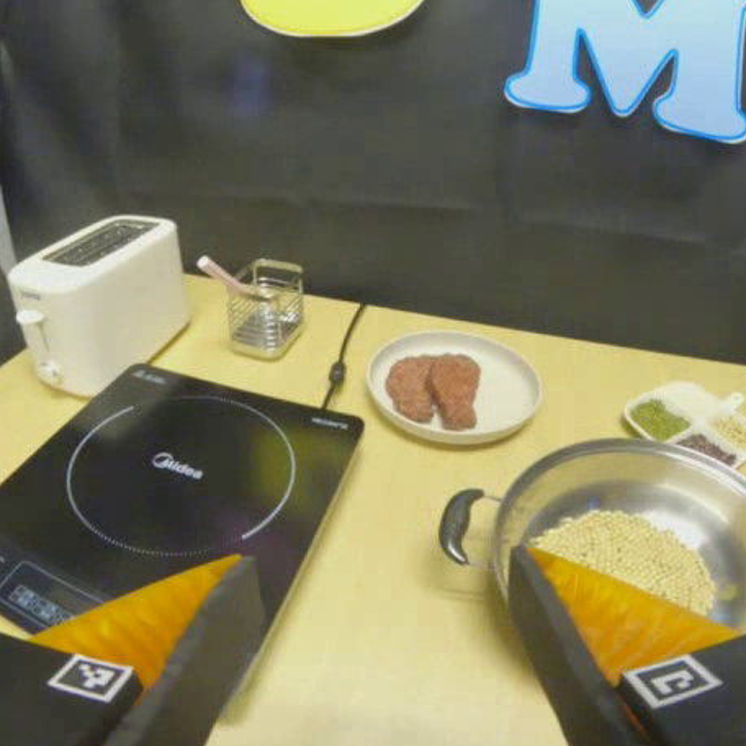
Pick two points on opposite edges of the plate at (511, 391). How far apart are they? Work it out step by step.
Actual size: about 21.8 cm
Edges: (368, 387), (540, 387)
Apparent size = 540 - 368 = 172 px
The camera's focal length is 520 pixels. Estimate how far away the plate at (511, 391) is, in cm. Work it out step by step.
Depth = focal length * actual size / apparent size = 520 * 21.8 / 172 = 65.9 cm
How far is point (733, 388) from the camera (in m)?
0.67
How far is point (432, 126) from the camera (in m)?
0.71
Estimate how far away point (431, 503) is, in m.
0.48
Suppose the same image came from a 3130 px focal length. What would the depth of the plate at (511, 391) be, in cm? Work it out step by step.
Depth = focal length * actual size / apparent size = 3130 * 21.8 / 172 = 396.7 cm
